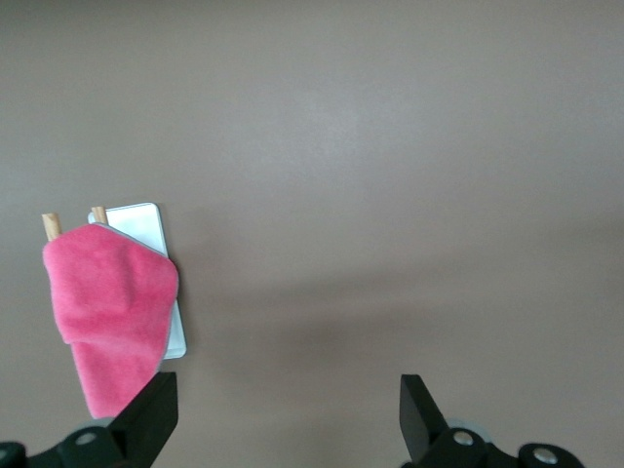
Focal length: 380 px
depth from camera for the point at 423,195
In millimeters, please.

535 mm

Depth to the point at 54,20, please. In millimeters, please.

534 mm

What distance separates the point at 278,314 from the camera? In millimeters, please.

569 mm

